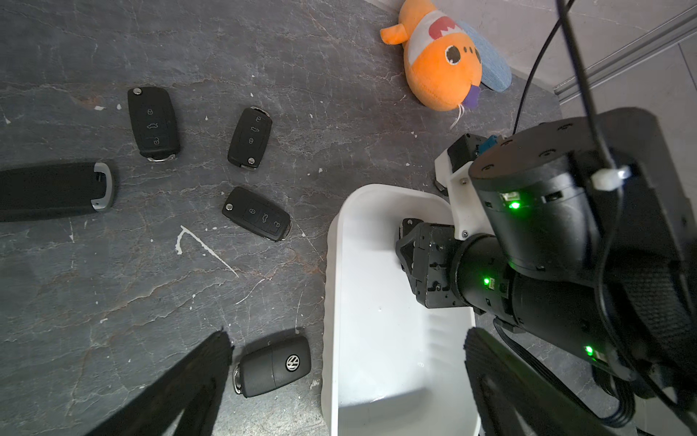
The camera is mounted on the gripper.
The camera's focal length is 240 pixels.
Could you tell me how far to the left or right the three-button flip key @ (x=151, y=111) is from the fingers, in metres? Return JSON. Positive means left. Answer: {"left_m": 0.184}
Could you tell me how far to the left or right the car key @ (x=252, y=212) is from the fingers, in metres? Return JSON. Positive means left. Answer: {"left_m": 0.095}
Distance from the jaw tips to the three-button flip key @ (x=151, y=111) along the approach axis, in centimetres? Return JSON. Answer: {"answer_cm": 18.0}
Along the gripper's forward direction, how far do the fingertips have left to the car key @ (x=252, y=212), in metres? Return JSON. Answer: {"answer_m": 0.155}
